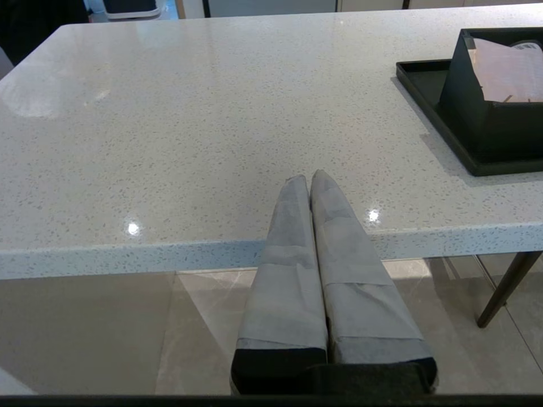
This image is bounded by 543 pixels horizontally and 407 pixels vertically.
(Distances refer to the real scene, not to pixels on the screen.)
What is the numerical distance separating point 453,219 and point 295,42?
1.476 feet

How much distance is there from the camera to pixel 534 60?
1.226 feet

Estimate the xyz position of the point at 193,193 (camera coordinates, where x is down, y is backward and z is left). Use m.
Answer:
(-0.010, -0.355, 0.075)

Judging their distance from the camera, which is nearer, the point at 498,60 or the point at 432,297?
the point at 498,60

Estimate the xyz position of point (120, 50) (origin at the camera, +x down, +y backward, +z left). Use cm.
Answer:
(-26.3, -62.9, 25.8)

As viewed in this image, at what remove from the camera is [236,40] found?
2.136 feet

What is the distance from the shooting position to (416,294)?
123.0cm

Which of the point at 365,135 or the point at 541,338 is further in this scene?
the point at 541,338

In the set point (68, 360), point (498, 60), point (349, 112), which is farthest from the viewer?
point (68, 360)

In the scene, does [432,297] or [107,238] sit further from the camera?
[432,297]

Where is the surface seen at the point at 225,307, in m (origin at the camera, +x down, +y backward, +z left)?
(0.352, -1.239, 0.156)

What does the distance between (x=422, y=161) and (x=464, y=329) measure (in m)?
0.98

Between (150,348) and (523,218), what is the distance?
99.3 centimetres

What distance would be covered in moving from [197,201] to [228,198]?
0.098 ft

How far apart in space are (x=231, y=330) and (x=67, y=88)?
886 millimetres

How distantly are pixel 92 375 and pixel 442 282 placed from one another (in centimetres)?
109.1

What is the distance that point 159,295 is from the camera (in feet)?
3.70

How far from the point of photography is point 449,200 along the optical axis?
344mm

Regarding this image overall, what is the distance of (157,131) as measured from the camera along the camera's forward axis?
1.438ft

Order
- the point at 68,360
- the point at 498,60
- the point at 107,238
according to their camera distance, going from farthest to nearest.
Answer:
the point at 68,360 > the point at 498,60 > the point at 107,238

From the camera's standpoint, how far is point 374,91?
1.658ft

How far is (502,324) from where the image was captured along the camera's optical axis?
1143 millimetres

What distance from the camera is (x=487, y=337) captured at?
3.656 feet
